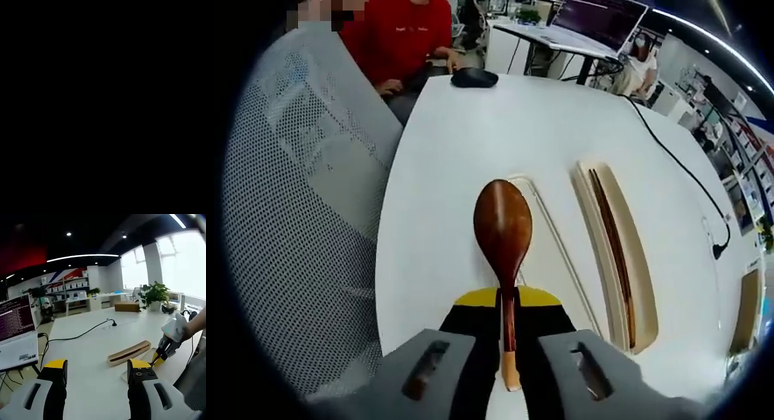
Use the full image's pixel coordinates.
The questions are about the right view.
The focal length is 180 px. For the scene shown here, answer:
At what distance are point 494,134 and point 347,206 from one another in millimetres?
213

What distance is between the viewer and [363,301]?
134mm

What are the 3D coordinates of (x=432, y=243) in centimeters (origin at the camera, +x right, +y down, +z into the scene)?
(-6.8, 3.7, 16.7)

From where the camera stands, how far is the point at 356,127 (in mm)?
158

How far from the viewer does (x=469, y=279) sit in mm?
154

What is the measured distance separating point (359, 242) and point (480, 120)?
0.789 feet

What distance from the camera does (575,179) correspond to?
22.0 cm

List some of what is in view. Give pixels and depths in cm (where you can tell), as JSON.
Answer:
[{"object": "mouse", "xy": [476, 79], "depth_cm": 31.4}, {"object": "long wooden cutlery case", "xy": [639, 272], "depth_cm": 15.0}, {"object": "dark slender utensil", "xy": [616, 248], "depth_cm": 17.1}, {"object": "brown wooden spoon", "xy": [502, 228], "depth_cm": 13.2}, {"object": "flat cream tray", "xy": [544, 263], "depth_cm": 16.8}, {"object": "mesh chair", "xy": [302, 202]}]

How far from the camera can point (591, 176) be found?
22.1 centimetres

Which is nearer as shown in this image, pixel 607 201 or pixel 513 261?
pixel 513 261

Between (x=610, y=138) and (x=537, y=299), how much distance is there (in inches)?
12.84

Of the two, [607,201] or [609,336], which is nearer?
[609,336]

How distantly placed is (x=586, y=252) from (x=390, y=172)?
0.251 m

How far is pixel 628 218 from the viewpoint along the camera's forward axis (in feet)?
0.584

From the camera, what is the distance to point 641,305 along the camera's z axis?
0.132 meters

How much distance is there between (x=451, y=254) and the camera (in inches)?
6.47

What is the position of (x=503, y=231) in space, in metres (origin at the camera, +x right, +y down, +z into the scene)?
(0.000, 0.019, 0.131)

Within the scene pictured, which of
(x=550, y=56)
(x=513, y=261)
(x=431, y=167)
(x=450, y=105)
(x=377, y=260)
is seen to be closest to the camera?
(x=513, y=261)
